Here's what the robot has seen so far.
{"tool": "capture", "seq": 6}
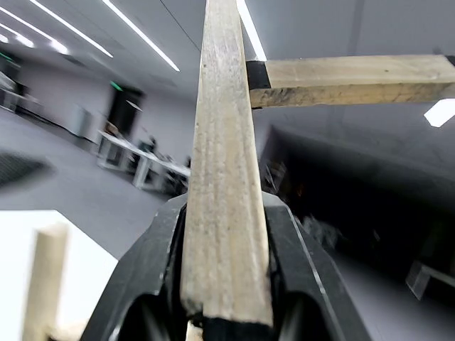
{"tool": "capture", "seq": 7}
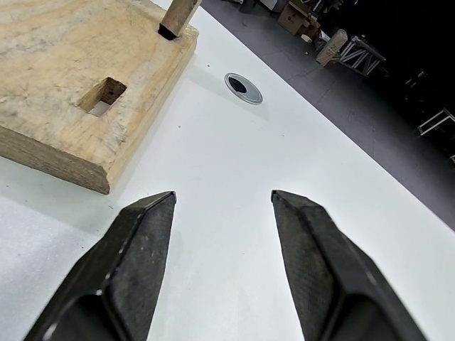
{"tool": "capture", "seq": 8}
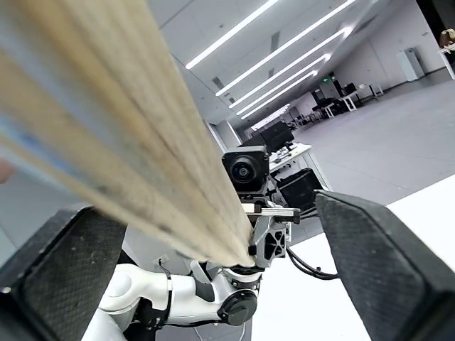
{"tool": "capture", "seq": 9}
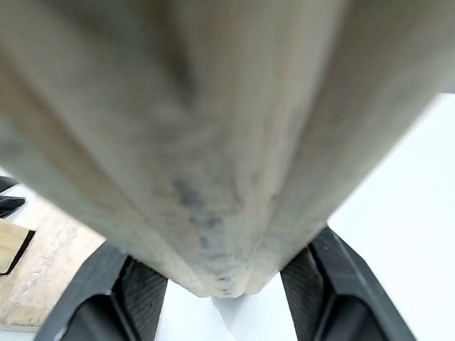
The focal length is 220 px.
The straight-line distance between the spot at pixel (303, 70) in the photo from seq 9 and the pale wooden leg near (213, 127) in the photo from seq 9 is 1.5 centimetres.
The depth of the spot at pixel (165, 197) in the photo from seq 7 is 9.1 centimetres.
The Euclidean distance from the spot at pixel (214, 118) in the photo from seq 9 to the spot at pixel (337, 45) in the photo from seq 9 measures 1.9 centimetres.
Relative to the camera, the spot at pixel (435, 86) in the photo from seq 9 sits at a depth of 3.3 centimetres.
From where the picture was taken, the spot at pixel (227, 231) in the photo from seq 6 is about 6.3 centimetres away.
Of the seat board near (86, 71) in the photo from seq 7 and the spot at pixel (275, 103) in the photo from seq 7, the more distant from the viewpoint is the spot at pixel (275, 103) in the photo from seq 7.
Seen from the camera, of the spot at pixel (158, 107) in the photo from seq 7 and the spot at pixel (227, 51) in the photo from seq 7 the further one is the spot at pixel (227, 51) in the photo from seq 7.
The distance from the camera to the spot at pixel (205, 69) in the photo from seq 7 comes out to 26.5 centimetres.
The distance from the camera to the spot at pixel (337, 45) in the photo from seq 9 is 2.8 centimetres.
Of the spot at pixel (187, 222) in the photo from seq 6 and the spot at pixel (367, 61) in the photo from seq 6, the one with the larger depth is the spot at pixel (367, 61) in the photo from seq 6.
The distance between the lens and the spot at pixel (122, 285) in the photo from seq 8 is 30.7 centimetres.
